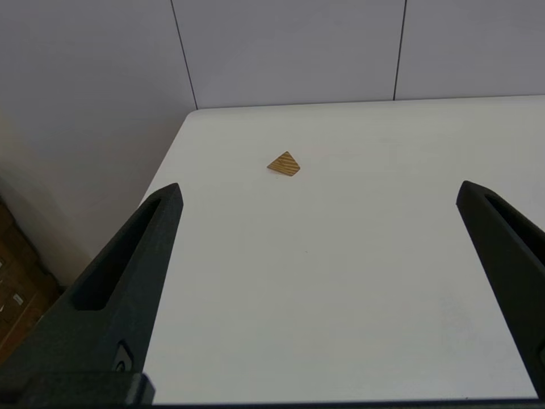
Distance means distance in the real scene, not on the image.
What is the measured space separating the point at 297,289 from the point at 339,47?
474 mm

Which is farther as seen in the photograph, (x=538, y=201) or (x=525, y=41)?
(x=525, y=41)

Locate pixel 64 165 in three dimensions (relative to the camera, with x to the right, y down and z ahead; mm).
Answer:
(-492, -93, 902)

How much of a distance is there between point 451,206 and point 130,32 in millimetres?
620

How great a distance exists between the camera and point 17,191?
3.239 ft

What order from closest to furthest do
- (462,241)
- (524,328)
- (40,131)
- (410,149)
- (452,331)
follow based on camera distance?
(524,328), (452,331), (462,241), (410,149), (40,131)

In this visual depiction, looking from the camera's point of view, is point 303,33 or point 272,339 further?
point 303,33

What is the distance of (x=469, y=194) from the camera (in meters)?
0.115

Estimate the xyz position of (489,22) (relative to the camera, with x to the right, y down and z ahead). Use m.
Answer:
(0.376, -0.316, 0.609)

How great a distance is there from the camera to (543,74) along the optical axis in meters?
0.657

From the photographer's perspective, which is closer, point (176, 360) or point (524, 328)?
point (524, 328)

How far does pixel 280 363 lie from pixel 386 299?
4.96 inches

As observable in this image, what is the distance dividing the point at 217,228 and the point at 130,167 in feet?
1.624

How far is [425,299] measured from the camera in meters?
0.365

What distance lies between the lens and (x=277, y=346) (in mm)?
344

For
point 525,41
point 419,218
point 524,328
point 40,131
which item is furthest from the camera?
point 40,131

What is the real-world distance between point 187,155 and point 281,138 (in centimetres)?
16.1

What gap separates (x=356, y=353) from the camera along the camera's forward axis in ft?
1.083

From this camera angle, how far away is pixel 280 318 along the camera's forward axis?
1.202ft

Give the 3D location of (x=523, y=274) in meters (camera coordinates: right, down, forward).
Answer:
(0.061, 0.017, 0.084)

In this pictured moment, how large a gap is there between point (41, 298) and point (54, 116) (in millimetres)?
678

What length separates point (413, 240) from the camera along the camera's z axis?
43.0 cm

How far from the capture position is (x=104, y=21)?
0.673 metres
